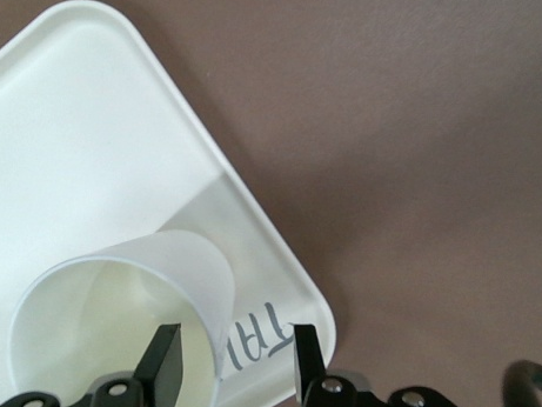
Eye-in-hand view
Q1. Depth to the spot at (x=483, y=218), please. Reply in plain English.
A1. Estimated at 21.7cm.

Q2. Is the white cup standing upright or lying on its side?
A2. lying on its side

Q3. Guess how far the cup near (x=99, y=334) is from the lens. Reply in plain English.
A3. Around 19.6cm.

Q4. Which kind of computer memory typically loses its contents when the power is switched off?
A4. RAM

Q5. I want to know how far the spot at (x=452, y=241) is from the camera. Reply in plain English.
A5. It's about 22.1cm away.

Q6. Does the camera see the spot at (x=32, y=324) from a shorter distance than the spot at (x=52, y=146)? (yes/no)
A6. yes

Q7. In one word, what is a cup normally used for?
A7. drinking

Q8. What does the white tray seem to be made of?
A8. plastic

